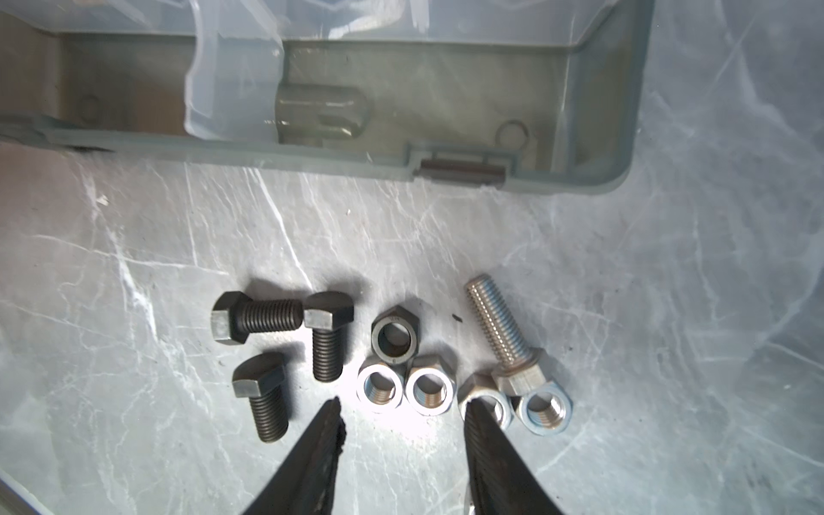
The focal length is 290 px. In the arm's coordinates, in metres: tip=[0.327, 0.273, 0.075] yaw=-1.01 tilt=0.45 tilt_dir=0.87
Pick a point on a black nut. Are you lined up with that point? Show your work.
Black nut: at (401, 335)
Where the gripper would land: (413, 356)
Offset right in the image ≈ -0.008 m
Offset up in the image ≈ 0.005 m
Image right, in the arm's axes = (cos(yaw), sin(yaw)) = (cos(-1.01), sin(-1.01)) = (0.532, -0.847)
Image up, in the arm's axes = (-sin(yaw), cos(yaw)) = (0.847, 0.532)
Move = offset right * image right + offset up * image up = -0.008 * (0.532, -0.847) + 0.005 * (0.847, 0.532) = (0.000, 0.009) m
Target = tip + move = (0.327, 0.273) + (0.000, 0.009) = (0.327, 0.282) m
Length of the move = sqrt(0.000^2 + 0.009^2) = 0.009 m
Lined up (within 0.02 m)? 0.009 < 0.02, so yes
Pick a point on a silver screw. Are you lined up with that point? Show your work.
Silver screw: at (513, 352)
Where the gripper would land: (413, 356)
Offset right in the image ≈ 0.046 m
Offset up in the image ≈ 0.005 m
Image right, in the arm's axes = (cos(yaw), sin(yaw)) = (cos(-1.01), sin(-1.01)) = (0.532, -0.847)
Image up, in the arm's axes = (-sin(yaw), cos(yaw)) = (0.847, 0.532)
Move = offset right * image right + offset up * image up = 0.046 * (0.532, -0.847) + 0.005 * (0.847, 0.532) = (0.029, -0.036) m
Target = tip + move = (0.327, 0.273) + (0.029, -0.036) = (0.356, 0.237) m
Length of the move = sqrt(0.029^2 + (-0.036)^2) = 0.046 m
Lined up (within 0.02 m)? 0.046 >= 0.02, so no
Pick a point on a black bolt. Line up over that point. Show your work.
Black bolt: at (327, 306)
Where the gripper would land: (413, 356)
Offset right in the image ≈ -0.040 m
Offset up in the image ≈ 0.023 m
Image right, in the arm's axes = (cos(yaw), sin(yaw)) = (cos(-1.01), sin(-1.01)) = (0.532, -0.847)
Image up, in the arm's axes = (-sin(yaw), cos(yaw)) = (0.847, 0.532)
Move = offset right * image right + offset up * image up = -0.040 * (0.532, -0.847) + 0.023 * (0.847, 0.532) = (-0.002, 0.046) m
Target = tip + move = (0.327, 0.273) + (-0.002, 0.046) = (0.325, 0.319) m
Length of the move = sqrt((-0.002)^2 + 0.046^2) = 0.046 m
Lined up before moving (within 0.02 m)? 0.046 >= 0.02, so no
